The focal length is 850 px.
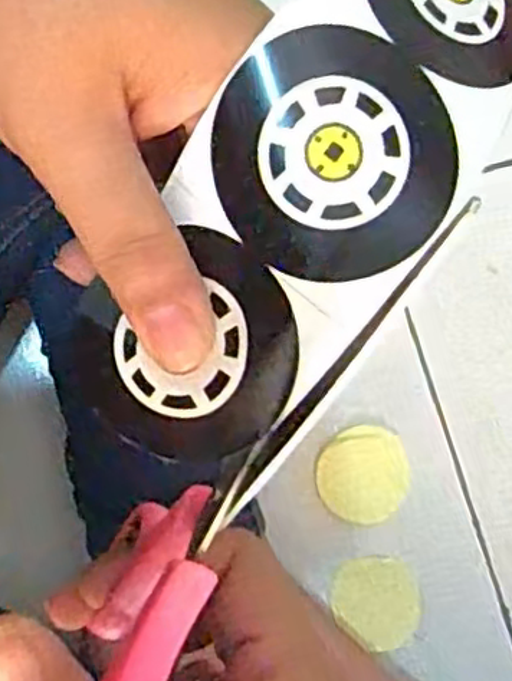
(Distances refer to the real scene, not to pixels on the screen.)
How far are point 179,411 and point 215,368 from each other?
1.2cm

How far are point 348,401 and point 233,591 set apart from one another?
295 mm

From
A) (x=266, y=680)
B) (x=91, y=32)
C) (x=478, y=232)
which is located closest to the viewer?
(x=91, y=32)

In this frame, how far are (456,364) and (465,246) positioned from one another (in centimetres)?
6.8

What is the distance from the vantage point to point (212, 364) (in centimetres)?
17.0

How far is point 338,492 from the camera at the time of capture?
1.616 ft

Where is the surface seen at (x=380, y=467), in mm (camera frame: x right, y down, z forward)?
(66, 66, 494)

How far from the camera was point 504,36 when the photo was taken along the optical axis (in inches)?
6.99

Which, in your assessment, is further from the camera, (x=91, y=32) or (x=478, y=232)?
(x=478, y=232)

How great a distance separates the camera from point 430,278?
0.51 meters

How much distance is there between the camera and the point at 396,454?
494mm

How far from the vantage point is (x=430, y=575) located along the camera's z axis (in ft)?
1.63

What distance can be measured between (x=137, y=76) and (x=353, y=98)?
0.136 ft

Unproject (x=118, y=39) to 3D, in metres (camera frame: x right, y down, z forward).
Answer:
(-0.025, -0.056, 0.149)

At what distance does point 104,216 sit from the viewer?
0.16 meters

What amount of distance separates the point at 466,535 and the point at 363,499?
57 mm

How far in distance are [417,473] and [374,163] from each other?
0.35 meters

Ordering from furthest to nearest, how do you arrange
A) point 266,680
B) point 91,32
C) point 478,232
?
point 478,232 > point 266,680 > point 91,32

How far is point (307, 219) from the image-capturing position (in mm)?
161

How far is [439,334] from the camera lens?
511mm

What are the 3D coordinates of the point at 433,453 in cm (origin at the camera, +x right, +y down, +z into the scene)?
(9.5, 5.8, 49.4)
